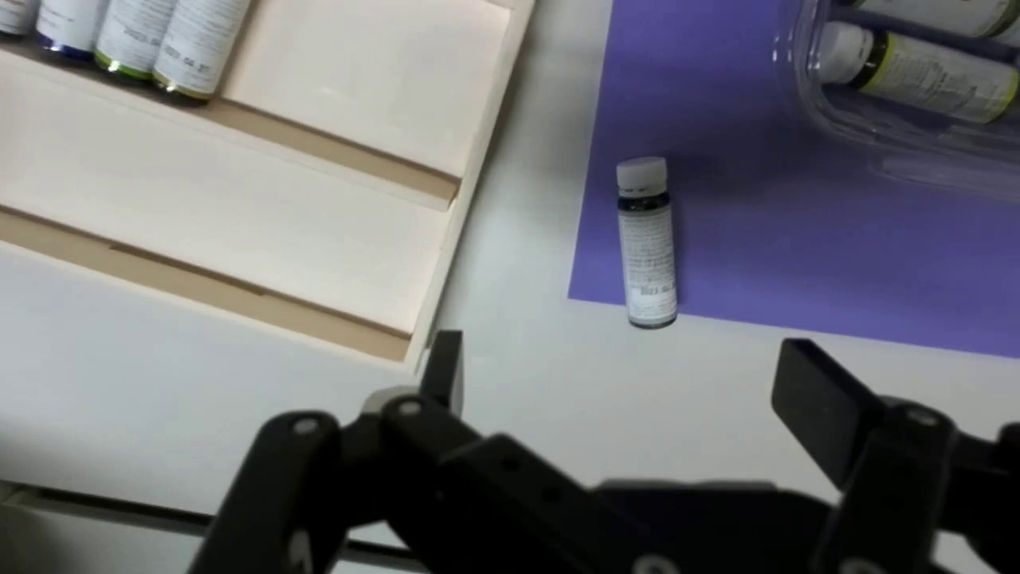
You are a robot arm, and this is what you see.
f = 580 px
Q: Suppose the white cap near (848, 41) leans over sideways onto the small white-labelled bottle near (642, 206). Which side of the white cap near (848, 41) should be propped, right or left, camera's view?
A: left
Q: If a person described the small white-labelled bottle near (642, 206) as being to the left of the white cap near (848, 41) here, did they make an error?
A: no
